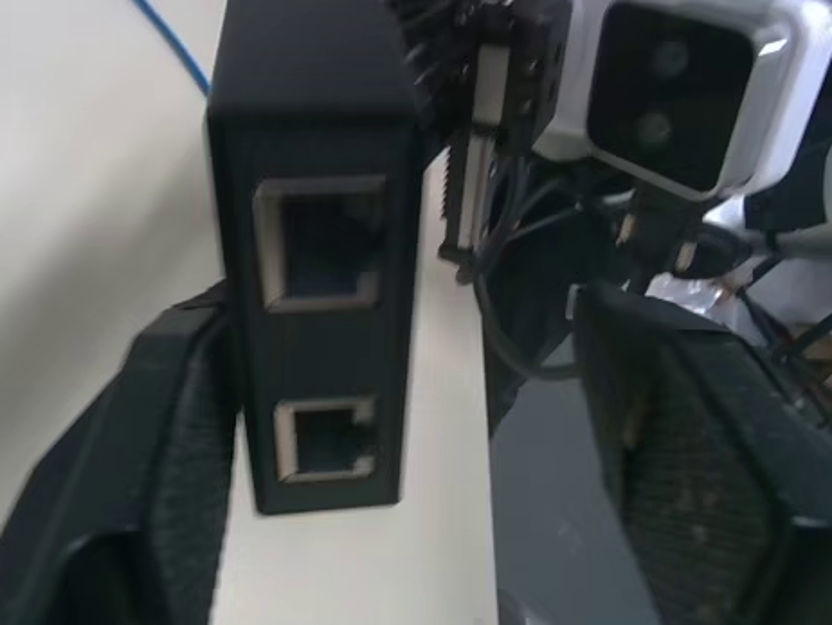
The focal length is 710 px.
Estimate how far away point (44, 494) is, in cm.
6.3
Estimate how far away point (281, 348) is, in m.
0.084
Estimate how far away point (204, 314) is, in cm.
9.1
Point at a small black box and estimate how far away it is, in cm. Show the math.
Pixel: (314, 125)
Opposite edges: (222, 247), (416, 225)
Span in pixels = √((416 - 222)² + (247 - 225)²) = 195 px
True span ≈ 2.1 cm
Depth = focal length · true span / span in pixels = 710 · 2.1 / 195 = 7.6 cm
